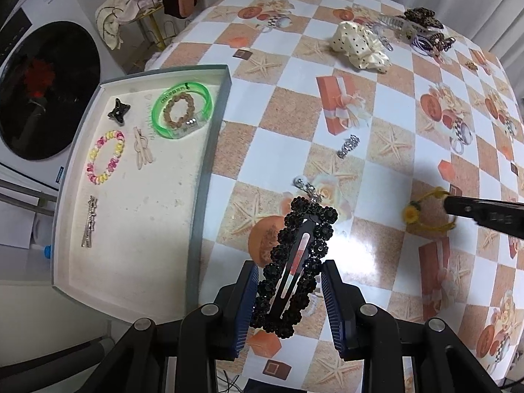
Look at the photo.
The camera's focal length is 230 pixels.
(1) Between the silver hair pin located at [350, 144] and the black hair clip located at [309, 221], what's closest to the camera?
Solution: The black hair clip
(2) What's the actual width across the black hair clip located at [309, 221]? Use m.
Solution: Roughly 0.026 meters
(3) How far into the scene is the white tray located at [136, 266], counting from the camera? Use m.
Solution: Roughly 0.202 meters
